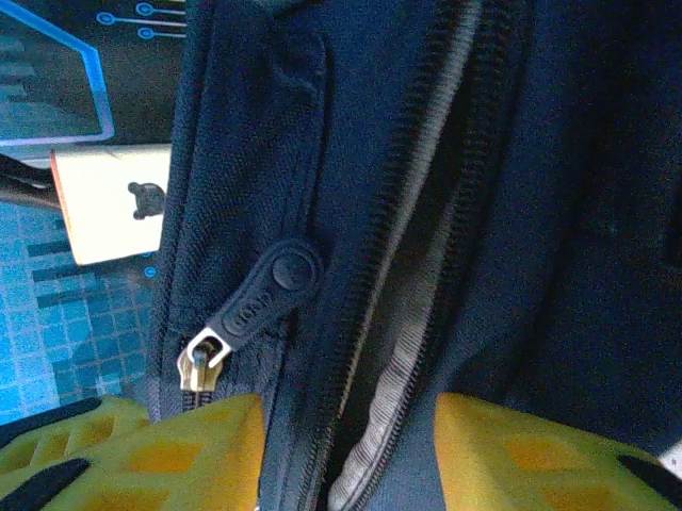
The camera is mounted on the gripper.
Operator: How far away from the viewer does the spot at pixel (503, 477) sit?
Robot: 2.3 inches.
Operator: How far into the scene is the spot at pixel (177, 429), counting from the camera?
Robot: 2.9 inches.
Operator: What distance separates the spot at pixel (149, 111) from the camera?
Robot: 24.5 inches.
